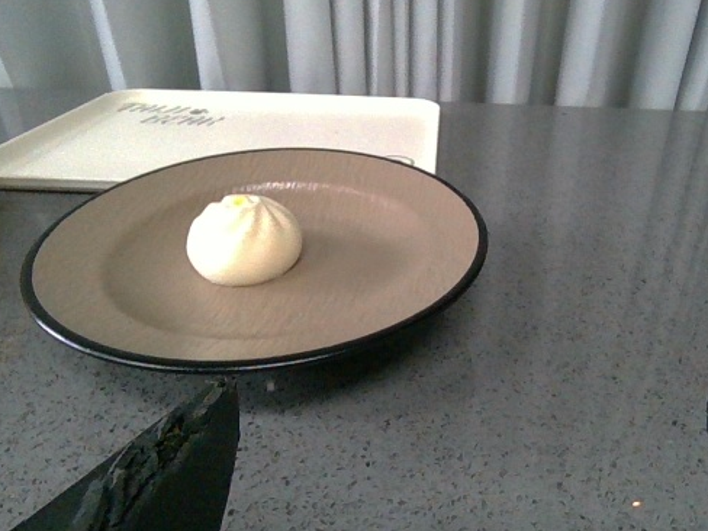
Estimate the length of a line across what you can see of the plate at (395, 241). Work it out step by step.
Real size ~ 21.6 cm
Edge pixels: (21, 286), (486, 234)
Size in pixels = sqrt((486 - 21)**2 + (286 - 234)**2) = 468 px
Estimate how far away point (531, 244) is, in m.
0.404
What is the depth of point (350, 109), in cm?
66.8
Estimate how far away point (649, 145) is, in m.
0.605
